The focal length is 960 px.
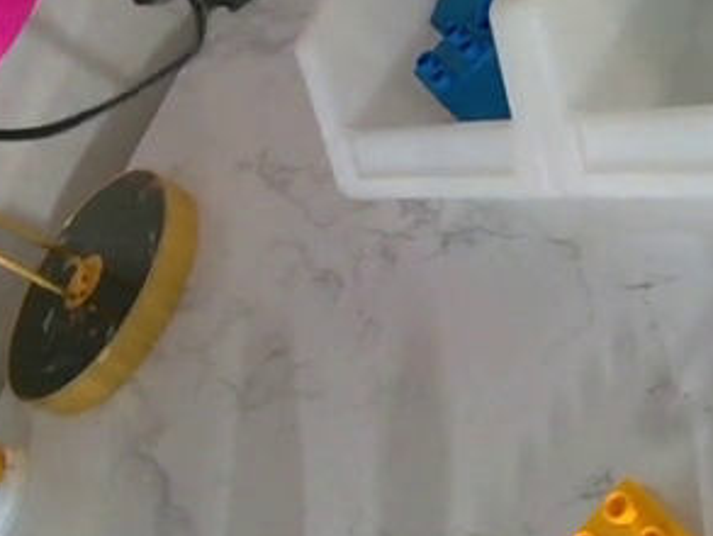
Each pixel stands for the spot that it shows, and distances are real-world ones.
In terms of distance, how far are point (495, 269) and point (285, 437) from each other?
0.396 ft

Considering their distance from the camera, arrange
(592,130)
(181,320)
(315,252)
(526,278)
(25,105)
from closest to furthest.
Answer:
(592,130) → (526,278) → (315,252) → (181,320) → (25,105)

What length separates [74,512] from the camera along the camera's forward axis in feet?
1.695

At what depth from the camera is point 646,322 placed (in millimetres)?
311

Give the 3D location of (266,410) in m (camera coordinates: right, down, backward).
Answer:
(-0.040, 0.065, -0.440)

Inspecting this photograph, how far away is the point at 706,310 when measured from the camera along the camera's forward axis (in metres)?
0.296

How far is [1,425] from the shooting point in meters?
0.627

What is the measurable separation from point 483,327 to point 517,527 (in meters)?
0.084

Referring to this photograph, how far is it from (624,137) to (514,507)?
12.7cm

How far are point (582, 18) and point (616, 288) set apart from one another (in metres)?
0.092

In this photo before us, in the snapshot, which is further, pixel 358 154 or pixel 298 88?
pixel 298 88

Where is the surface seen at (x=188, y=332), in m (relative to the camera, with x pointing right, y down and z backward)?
(-0.086, 0.034, -0.518)

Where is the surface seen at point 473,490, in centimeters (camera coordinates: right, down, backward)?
(4.1, 7.8, -33.1)

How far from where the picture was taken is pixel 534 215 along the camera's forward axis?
0.374 meters

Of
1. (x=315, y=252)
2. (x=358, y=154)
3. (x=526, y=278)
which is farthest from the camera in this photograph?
(x=315, y=252)

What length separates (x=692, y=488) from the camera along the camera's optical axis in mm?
271

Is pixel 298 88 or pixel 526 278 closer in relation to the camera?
pixel 526 278

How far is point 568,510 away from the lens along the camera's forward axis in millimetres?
299

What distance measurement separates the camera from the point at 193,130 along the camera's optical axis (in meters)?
0.632

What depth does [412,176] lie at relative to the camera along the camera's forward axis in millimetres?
385

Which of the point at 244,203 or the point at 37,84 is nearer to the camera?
the point at 244,203

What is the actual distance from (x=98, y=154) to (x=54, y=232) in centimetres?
6.5

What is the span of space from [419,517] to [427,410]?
0.043 meters
